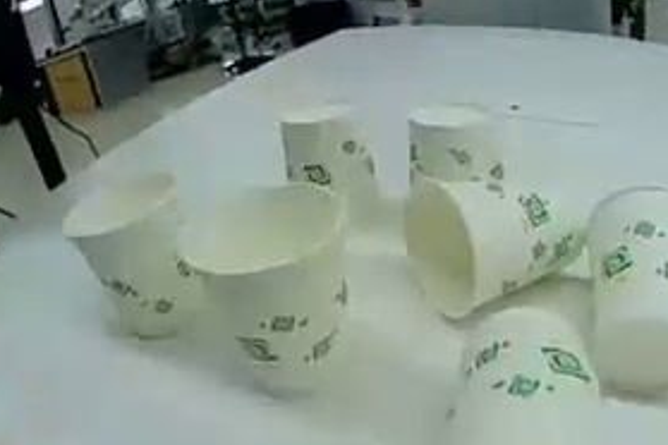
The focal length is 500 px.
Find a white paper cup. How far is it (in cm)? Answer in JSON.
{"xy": [269, 314], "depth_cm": 20.4}
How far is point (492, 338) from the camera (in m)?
0.179
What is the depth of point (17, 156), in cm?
389.5
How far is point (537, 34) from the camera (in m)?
0.878
